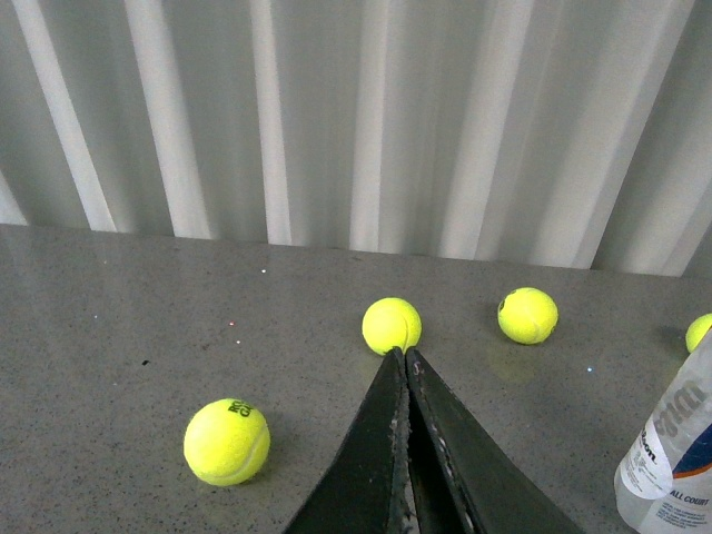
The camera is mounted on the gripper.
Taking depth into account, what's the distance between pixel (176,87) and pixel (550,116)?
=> 0.515m.
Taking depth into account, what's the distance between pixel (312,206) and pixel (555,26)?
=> 0.412m.
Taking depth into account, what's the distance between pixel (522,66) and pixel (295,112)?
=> 0.304m.
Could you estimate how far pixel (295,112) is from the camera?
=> 0.615m.
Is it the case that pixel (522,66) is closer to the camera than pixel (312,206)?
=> Yes.
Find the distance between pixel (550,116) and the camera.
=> 0.614m.
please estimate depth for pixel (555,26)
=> 0.549m.
